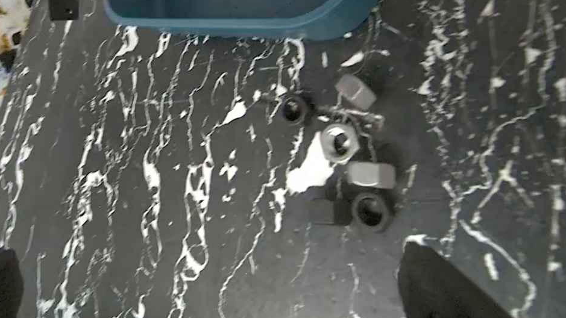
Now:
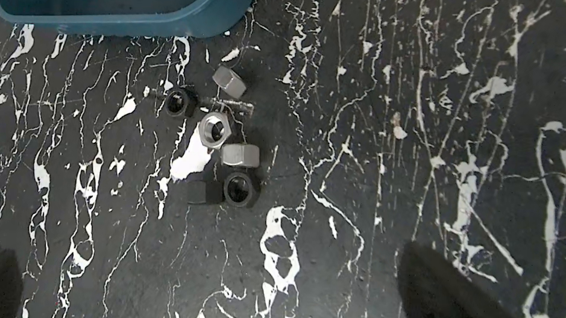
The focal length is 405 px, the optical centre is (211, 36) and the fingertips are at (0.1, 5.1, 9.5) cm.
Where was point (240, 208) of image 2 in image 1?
[372, 232]
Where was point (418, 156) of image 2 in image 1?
out of view
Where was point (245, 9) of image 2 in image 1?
[369, 10]
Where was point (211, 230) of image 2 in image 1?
[337, 252]
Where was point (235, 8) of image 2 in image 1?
[359, 9]
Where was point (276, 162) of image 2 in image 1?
[414, 183]
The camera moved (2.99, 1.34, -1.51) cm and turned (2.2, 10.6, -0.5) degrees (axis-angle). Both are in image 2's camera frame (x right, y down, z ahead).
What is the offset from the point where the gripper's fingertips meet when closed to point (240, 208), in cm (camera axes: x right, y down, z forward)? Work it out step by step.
Match in image 1: (372, 232)
Lens distortion: small
Without the rotation = (372, 232) rotated by (-2.2, -10.6, 0.5) degrees = (291, 241)
Shift in x = 291 − 240 = 51 px
Pixels from centre = 291 − 211 = 80 px
Depth = (focal length × move right − pixels from centre × move ahead) / shift = (405 × 2.99 − 80 × (-1.51)) / 51 = (1210.95 − (-120.8)) / 51 = 1331.75 / 51 = 26.1 cm
Right of the camera ≈ 1.9 cm
Down from the camera ≈ 10.3 cm
From the fingertips = (right, down, depth) − fingertips = (1.9, 10.3, 26.1) − (0.1, 5.1, 9.5) = (1.8, 5.2, 16.6) cm
Would closing now pinch that exact spot? no
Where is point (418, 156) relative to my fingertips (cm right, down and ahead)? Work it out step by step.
Match in image 1: out of view, so can't triangulate
Depth ≈ 22.9 cm
Right of the camera ≈ 11.8 cm
Down from the camera ≈ 6.3 cm
From the fingertips = (right, down, depth) − fingertips = (11.8, 6.3, 22.9) − (0.1, 5.1, 9.5) = (11.7, 1.2, 13.4) cm
Would closing now pinch that exact spot? no
